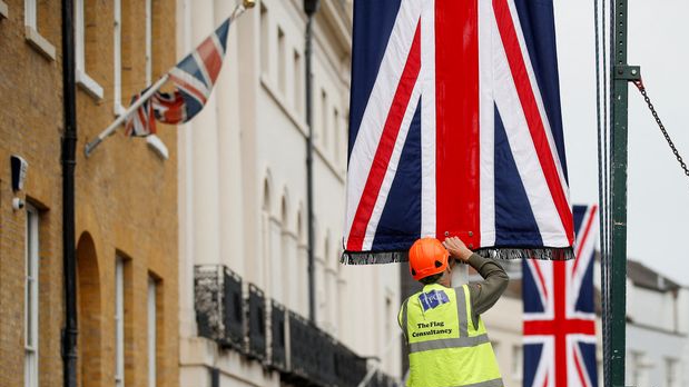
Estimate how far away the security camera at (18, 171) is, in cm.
1690.6
